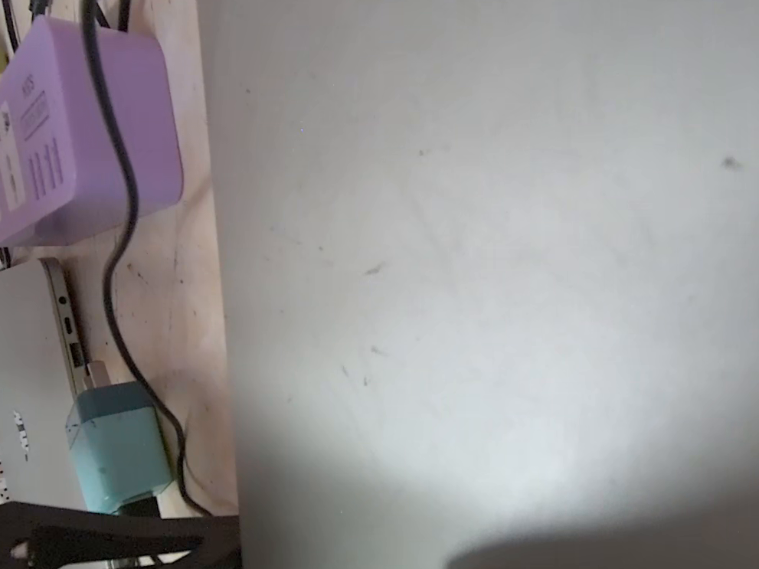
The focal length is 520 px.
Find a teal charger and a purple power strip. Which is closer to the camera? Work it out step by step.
Teal charger: pixel (118, 453), depth ≈ 21.2 cm
Purple power strip: pixel (41, 160), depth ≈ 17.0 cm
Depths: 17.0 < 21.2
Closer to the camera: purple power strip
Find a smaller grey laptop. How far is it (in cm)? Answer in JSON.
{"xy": [21, 310], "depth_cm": 31.2}
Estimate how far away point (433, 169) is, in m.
0.081
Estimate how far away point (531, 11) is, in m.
0.067
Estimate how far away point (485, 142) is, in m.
0.074
